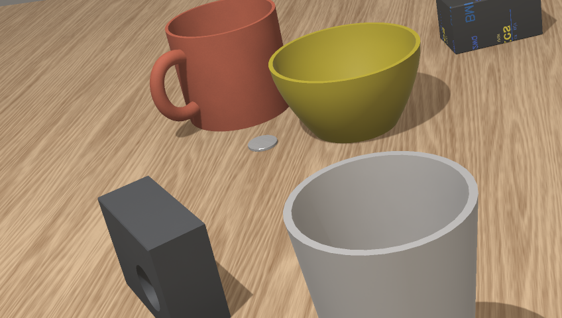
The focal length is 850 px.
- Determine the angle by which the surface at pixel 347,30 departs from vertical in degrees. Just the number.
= 6
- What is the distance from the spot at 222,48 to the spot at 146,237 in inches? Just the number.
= 8.4
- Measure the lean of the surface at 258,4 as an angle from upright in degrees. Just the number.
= 0
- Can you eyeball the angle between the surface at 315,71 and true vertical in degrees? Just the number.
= 22
